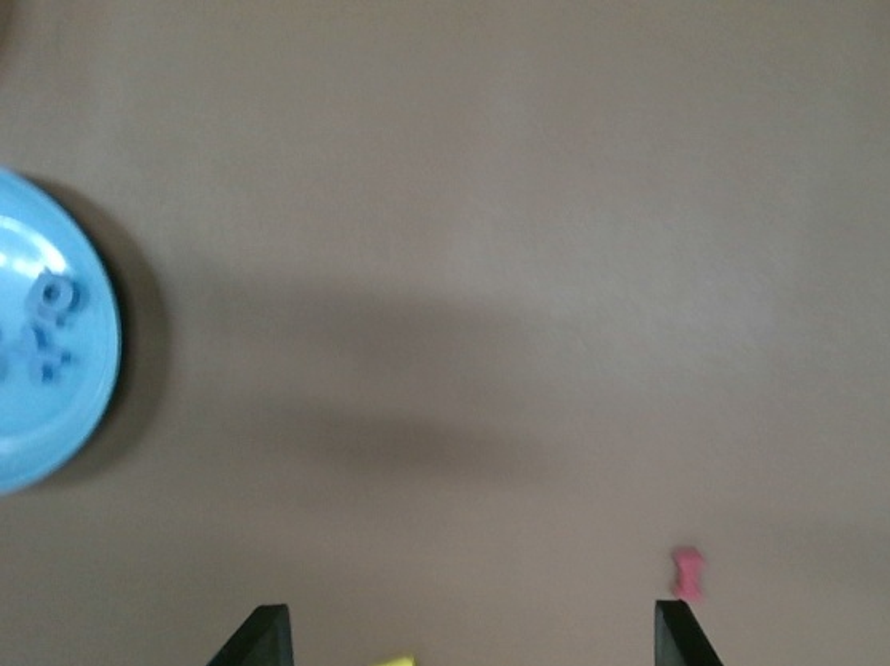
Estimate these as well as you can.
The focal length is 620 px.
> What's the straight-line gap from fingertip to the blue plate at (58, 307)? Tell me briefly.
roughly 35.4 cm
